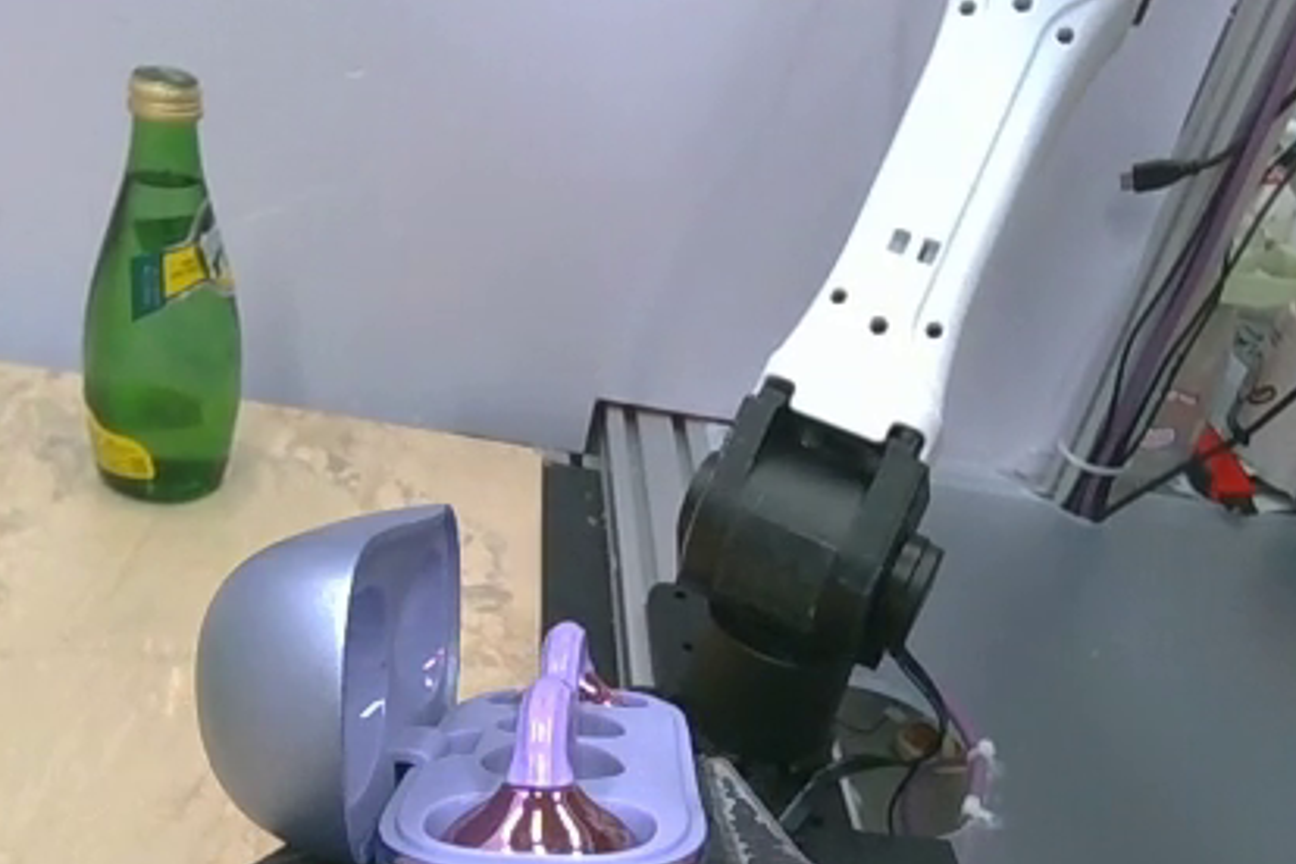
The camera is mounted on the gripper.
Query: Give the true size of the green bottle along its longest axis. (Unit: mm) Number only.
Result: 186
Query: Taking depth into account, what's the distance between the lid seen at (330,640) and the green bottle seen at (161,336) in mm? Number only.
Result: 476
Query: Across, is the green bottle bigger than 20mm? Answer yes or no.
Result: Yes.
